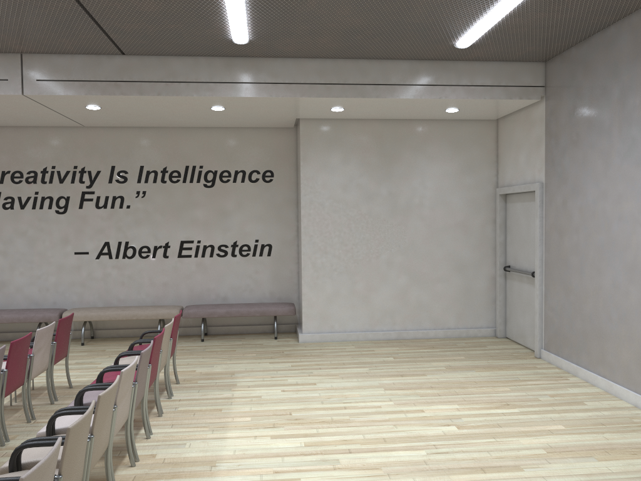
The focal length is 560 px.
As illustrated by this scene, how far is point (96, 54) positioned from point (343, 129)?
3682 mm

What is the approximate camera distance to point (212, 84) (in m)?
7.00

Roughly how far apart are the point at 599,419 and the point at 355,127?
17.5 feet

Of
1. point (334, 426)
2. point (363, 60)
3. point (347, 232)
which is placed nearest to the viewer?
point (334, 426)

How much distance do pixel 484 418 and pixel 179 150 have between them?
645 cm

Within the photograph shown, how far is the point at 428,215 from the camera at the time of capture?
8.91 metres

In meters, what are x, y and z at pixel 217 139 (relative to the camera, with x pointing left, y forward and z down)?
(1.74, 9.38, -1.71)

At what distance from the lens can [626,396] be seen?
5794mm

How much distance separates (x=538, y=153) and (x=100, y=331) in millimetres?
7366

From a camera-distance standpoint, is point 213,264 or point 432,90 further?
point 213,264

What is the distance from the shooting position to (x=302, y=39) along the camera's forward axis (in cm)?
637

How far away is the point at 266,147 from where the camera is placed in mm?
9456

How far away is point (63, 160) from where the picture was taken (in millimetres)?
9145

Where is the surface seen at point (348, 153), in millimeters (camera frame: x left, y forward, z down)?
(-439, 8739, -1383)

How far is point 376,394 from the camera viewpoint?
6142mm

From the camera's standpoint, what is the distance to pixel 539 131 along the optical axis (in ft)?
24.9

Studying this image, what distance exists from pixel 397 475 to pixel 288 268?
565 cm

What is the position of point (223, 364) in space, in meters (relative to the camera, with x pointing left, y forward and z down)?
(1.30, 7.46, 1.66)

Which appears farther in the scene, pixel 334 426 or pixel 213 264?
pixel 213 264

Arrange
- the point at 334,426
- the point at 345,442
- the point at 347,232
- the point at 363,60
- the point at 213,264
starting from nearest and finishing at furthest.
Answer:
the point at 345,442, the point at 334,426, the point at 363,60, the point at 347,232, the point at 213,264

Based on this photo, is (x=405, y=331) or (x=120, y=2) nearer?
(x=120, y=2)

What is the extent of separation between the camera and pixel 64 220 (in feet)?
30.1

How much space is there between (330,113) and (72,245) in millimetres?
4791
